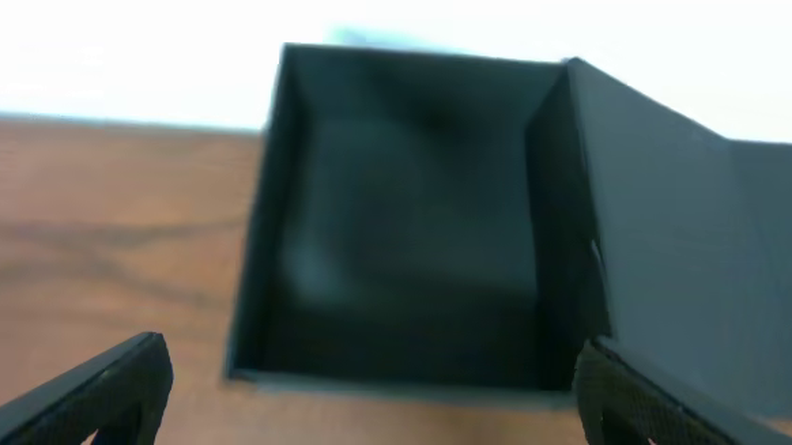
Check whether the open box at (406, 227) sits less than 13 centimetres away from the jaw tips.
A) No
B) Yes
A) No
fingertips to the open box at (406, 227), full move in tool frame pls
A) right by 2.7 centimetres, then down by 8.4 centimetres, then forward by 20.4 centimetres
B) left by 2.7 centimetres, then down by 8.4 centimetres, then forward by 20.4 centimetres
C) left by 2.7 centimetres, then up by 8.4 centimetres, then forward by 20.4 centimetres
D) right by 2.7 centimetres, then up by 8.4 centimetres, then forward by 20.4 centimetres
A) right by 2.7 centimetres, then down by 8.4 centimetres, then forward by 20.4 centimetres
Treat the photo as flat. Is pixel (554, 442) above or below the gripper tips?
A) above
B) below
B) below
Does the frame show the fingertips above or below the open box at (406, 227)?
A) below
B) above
A) below
